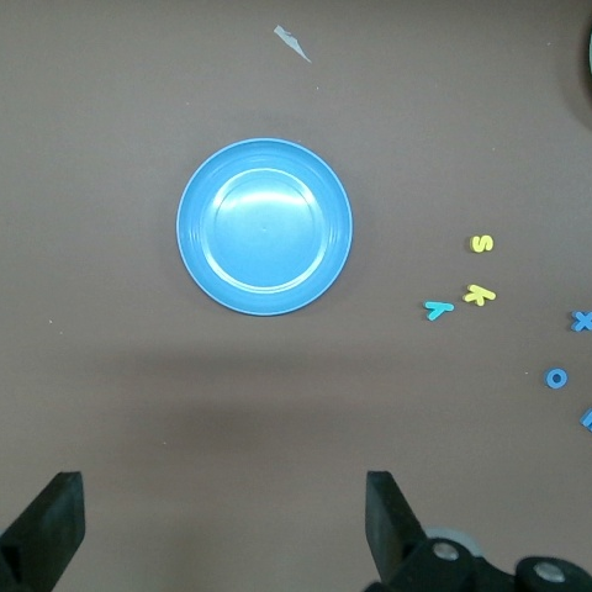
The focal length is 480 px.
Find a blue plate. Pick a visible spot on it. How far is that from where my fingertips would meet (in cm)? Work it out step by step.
Where the fingertips would meet: at (226, 482), depth ≈ 16.4 cm
Blue plate: at (265, 212), depth ≈ 55.2 cm
Ahead = object depth - fingertip depth = 55.2 - 16.4 = 38.8 cm
Right of the fingertips ≈ 2.1 cm
Down from the fingertips ≈ -16.5 cm
Distance = sqrt(ahead^2 + right^2 + down^2) = sqrt(38.8^2 + 2.1^2 + (-16.5)^2) = 42.2 cm
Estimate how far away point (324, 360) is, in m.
0.581
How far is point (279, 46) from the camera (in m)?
0.540
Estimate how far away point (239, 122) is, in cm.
54.9
